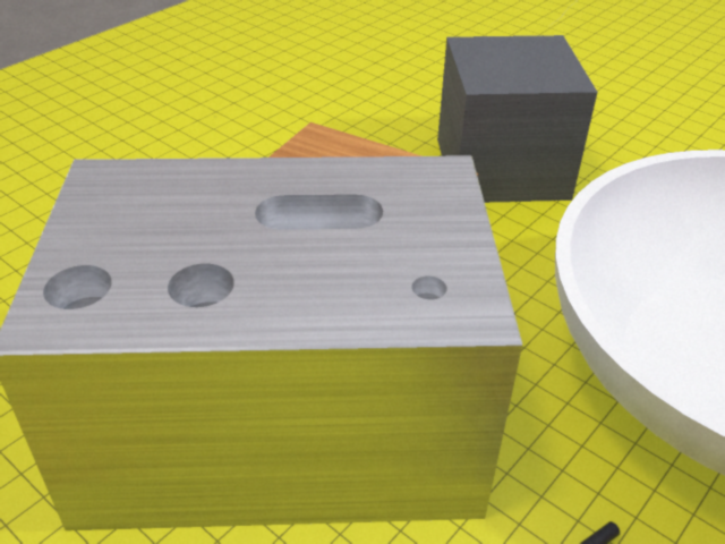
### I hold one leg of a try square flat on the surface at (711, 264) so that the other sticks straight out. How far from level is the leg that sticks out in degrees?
52

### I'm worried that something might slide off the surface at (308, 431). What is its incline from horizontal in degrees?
90

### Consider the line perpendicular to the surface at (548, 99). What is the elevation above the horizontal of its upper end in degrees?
2

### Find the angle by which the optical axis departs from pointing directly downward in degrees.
49

